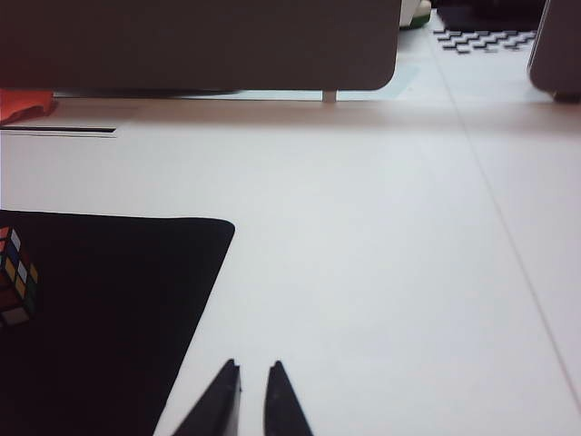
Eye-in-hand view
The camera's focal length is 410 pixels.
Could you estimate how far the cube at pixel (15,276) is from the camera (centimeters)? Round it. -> About 32 centimeters.
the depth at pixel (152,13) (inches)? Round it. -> About 25 inches.
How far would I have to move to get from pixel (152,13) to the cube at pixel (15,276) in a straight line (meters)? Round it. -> About 0.47 meters.
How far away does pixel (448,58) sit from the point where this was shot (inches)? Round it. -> About 34 inches.
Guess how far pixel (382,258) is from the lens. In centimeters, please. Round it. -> About 38 centimeters.
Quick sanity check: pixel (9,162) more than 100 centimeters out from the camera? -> Nope.
